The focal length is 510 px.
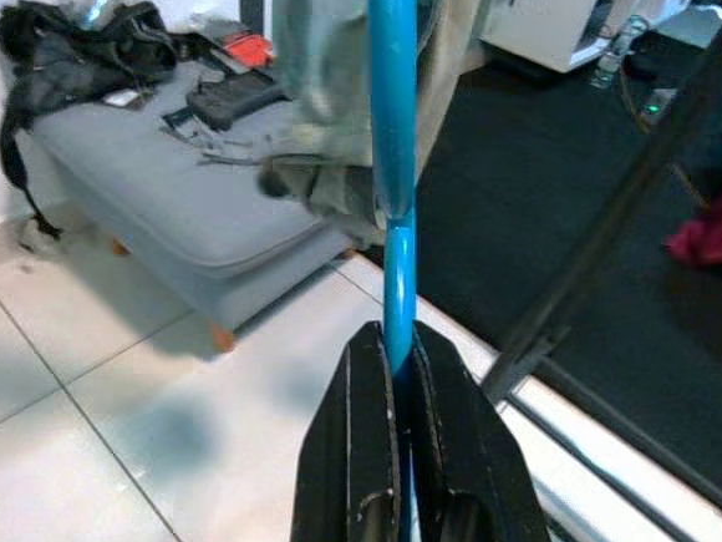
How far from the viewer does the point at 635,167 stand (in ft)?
1.21

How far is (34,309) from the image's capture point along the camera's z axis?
36.02 inches

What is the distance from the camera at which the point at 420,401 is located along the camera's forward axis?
0.266 feet

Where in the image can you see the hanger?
(392, 162)

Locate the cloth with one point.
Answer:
[326, 75]

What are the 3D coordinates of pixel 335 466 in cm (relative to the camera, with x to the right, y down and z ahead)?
(-0.3, 2.7, 6.9)

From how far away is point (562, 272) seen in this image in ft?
1.48

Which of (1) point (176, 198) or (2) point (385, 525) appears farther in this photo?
(1) point (176, 198)

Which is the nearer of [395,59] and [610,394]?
[395,59]

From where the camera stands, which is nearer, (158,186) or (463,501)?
(463,501)

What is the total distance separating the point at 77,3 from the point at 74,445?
0.71 meters

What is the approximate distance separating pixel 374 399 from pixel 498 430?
0.02 metres

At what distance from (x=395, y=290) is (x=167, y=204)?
63.5 cm

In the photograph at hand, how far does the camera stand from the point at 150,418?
0.81 metres

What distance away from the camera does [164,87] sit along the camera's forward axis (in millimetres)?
844

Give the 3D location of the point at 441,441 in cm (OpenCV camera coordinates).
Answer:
(1.2, 2.4, 7.2)

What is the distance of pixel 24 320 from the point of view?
0.90 m

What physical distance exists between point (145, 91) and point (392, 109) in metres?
0.87

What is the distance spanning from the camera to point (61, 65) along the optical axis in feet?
2.47
